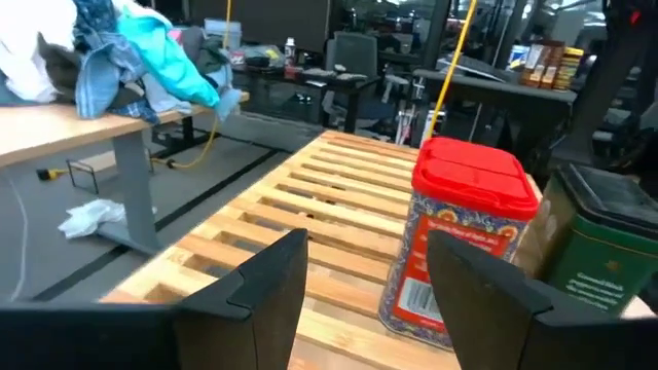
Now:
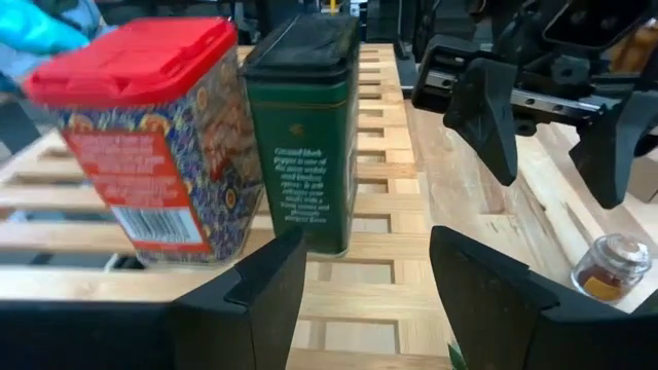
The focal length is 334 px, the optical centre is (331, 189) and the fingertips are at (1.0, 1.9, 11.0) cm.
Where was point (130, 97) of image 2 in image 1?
[506, 210]
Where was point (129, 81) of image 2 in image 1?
[505, 198]
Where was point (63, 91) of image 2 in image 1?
[452, 192]
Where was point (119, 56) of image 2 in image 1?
[477, 172]
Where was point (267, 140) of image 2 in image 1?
[574, 264]
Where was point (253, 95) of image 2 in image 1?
[584, 228]
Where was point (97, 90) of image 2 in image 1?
[488, 199]
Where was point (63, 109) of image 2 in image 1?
[442, 204]
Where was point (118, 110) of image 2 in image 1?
[487, 216]
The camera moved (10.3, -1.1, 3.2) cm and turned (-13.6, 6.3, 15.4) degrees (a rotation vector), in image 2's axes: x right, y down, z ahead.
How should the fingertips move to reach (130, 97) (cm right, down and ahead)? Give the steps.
Same point in image 1: (506, 210)
Lens distortion: small
Without the rotation = (506, 210) rotated by (13.6, -6.3, -15.4) degrees = (455, 90)
Shift in x = 455 − 130 = 325 px
Pixels from centre = 455 − 331 = 124 px
Depth = (focal length × move right − pixels from centre × move ahead) ÷ shift = (334 × 10.3 − 124 × 3.2) ÷ 325 = (3440.2 − 396.8) ÷ 325 = 3043.4 ÷ 325 = 9.4 cm
Right of the camera = (x − centre x) × depth ÷ focal length = (130 − 331) × 9.4 ÷ 334 = -5.7 cm
Down from the camera = (y − centre y) × depth ÷ focal length = (97 − 189) × 9.4 ÷ 334 = -2.6 cm
Offset = (right, down, depth) − fingertips = (-5.7, -2.6, 9.4) − (1.0, 1.9, 11.0) = (-6.7, -4.5, -1.6) cm
Is that point where the fingertips would close? no
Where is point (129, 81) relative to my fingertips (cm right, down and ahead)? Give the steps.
Same point in image 1: (505, 198)
Lens distortion: small
Without the rotation = (505, 198) rotated by (13.6, -6.3, -15.4) degrees = (452, 78)
Shift in x = 452 − 129 = 323 px
Pixels from centre = 452 − 331 = 121 px
Depth = (focal length × move right − pixels from centre × move ahead) ÷ shift = (334 × 10.3 − 121 × 3.2) ÷ 323 = (3440.2 − 387.2) ÷ 323 = 3053 ÷ 323 = 9.5 cm
Right of the camera = (x − centre x) × depth ÷ focal length = (129 − 331) × 9.5 ÷ 334 = -5.7 cm
Down from the camera = (y − centre y) × depth ÷ focal length = (81 − 189) × 9.5 ÷ 334 = -3.1 cm
Offset = (right, down, depth) − fingertips = (-5.7, -3.1, 9.5) − (1.0, 1.9, 11.0) = (-6.7, -5.0, -1.5) cm
Is that point where the fingertips would close? no
